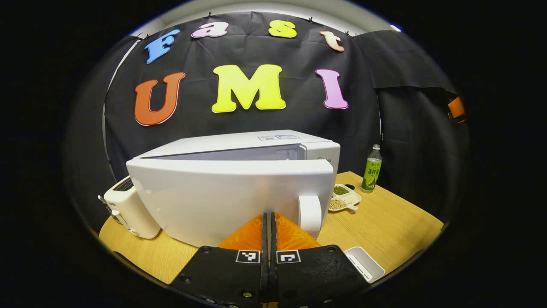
What's the as-the-crow-flies distance from point column 225, row 230 to the microwave door seen at column 230, row 196? Tell me briefly.
About 7.2 cm, straight-line.
Compared with point column 178, row 89, is point column 206, row 182 farther from the camera?
Nope.
Which has the larger distance to the camera, the microwave door seen at column 230, row 196 or point column 187, row 157? Tell me briefly.
I think point column 187, row 157.
Point column 187, row 157 to point column 245, row 78, how far? Tell me briefly.
Straight line: 55.0 cm.
How far is point column 225, row 230 from where the picture was taken? Tell me briefly.
About 14.9 cm.
Pick the nearer of point column 356, row 165 and point column 245, row 78. Tell me briefly.
Going with point column 245, row 78.
